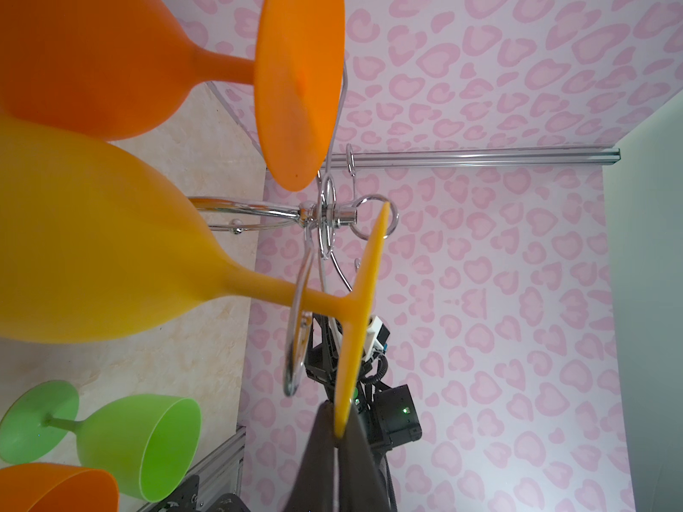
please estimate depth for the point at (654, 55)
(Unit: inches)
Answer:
about 20.7 inches
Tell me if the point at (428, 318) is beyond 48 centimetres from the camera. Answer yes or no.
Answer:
yes
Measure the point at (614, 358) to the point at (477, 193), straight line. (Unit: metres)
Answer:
about 0.500 metres
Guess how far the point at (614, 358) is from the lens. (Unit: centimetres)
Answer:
about 71.8 centimetres
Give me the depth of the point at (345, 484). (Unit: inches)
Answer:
about 2.5 inches
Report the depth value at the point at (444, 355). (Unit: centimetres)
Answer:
about 76.5 centimetres
